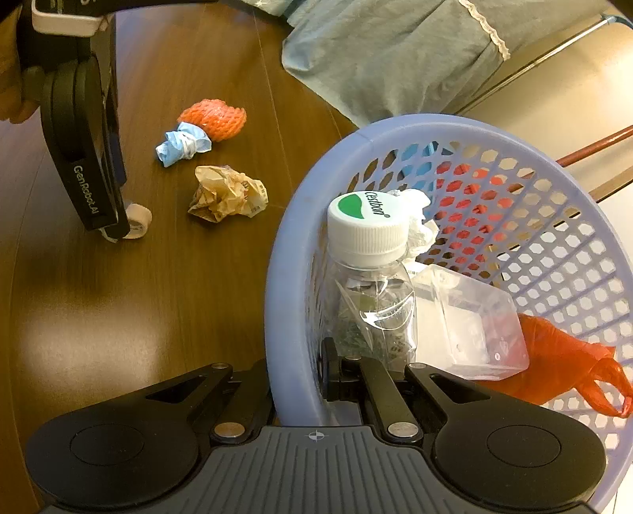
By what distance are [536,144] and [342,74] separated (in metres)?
0.52

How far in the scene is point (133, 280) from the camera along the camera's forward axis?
0.618ft

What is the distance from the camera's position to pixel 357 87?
0.54 metres

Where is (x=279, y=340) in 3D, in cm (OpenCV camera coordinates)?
(-1.0, 2.1, 7.8)

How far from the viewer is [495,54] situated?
1.301 feet

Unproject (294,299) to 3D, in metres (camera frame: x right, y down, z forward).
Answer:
(-0.006, 0.010, 0.083)

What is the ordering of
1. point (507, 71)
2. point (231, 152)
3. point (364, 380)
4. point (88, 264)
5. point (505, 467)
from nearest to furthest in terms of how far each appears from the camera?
point (505, 467), point (364, 380), point (88, 264), point (231, 152), point (507, 71)

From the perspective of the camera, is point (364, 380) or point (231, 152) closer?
point (364, 380)

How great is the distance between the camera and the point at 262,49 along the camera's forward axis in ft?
1.47

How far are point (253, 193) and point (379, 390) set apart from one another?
209 mm

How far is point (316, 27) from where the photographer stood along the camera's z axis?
457 millimetres

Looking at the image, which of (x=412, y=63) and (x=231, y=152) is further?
(x=412, y=63)

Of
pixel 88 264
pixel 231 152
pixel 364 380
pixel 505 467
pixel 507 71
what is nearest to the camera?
pixel 505 467

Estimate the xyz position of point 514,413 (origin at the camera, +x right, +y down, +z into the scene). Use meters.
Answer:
(0.048, 0.036, 0.050)

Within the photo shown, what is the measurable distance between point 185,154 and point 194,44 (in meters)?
0.29

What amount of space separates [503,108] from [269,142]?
576 millimetres

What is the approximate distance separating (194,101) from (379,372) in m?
0.37

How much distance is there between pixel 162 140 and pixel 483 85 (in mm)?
667

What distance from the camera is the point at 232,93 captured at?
351 mm

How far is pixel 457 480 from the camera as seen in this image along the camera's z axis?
0.04 meters

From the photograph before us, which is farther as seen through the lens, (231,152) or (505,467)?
(231,152)

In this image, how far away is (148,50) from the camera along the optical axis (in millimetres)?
273

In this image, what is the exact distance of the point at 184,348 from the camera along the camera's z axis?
7.85 inches
